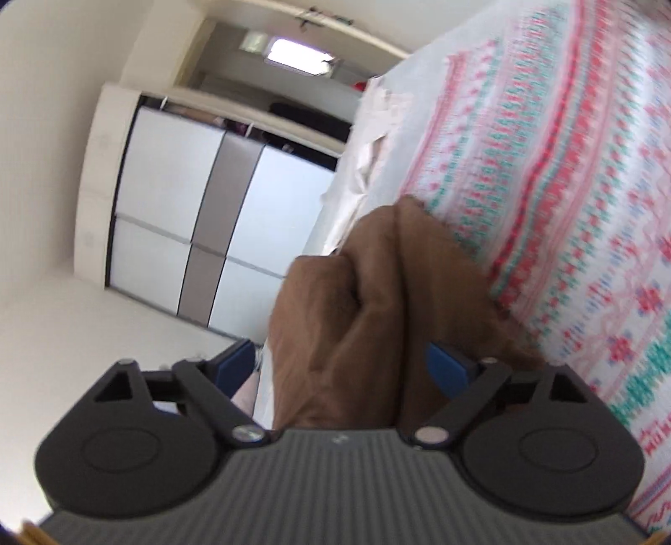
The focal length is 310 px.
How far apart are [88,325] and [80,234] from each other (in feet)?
2.607

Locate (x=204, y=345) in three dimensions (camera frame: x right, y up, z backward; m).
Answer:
(-1.118, -0.581, -2.349)

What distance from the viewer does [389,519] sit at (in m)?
0.037

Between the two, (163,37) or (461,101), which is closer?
(461,101)

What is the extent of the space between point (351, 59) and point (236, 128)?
102.7 cm

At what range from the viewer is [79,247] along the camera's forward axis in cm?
202.9

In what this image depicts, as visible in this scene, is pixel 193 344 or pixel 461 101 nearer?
pixel 461 101

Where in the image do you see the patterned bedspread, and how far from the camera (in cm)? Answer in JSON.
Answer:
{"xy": [566, 188], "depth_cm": 17.2}

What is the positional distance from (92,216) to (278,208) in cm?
161.3

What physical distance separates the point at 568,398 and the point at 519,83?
32.0 centimetres

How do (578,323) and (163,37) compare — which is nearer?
(578,323)

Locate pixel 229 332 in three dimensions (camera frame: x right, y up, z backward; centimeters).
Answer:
(-94.1, -49.0, -250.4)

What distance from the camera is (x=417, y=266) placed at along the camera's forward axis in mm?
180

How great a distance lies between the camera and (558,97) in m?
0.185

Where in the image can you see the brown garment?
(378, 302)

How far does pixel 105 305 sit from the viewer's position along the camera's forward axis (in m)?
2.117

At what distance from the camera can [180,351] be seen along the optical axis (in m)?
2.178

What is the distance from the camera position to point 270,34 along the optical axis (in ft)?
6.108

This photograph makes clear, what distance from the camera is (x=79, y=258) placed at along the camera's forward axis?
2.073 metres
